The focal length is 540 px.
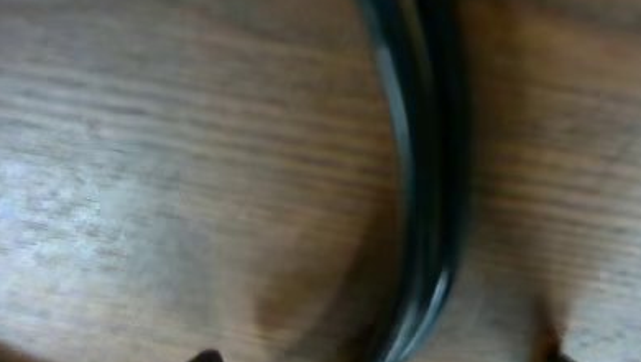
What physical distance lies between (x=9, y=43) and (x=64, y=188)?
2.5cm

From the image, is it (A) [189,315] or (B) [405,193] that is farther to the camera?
(A) [189,315]

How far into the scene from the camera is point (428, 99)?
7.4 cm

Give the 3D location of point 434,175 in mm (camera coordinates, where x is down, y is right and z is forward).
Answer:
(-1, 17, 78)

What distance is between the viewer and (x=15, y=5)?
0.087 meters

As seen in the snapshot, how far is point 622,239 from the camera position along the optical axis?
77 mm

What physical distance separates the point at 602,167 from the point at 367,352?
2.03 inches

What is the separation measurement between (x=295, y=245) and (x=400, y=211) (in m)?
0.020

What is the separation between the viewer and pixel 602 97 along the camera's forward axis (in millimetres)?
70

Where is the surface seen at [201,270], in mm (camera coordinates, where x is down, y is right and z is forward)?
(16, -21, 100)

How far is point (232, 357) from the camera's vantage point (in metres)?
0.107

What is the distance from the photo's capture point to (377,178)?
8.3 cm

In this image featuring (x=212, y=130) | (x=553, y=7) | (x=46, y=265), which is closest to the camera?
(x=553, y=7)

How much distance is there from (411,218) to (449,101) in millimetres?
19

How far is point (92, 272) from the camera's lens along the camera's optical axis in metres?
0.106

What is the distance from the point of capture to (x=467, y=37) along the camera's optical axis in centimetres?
7.1

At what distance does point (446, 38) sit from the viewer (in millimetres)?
71

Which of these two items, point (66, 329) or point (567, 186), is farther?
point (66, 329)

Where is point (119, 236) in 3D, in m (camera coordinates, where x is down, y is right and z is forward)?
(0.010, -0.036, 0.101)

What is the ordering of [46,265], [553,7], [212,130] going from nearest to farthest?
[553,7] < [212,130] < [46,265]

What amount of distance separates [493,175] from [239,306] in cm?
5.3

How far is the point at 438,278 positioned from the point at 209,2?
5.4 centimetres
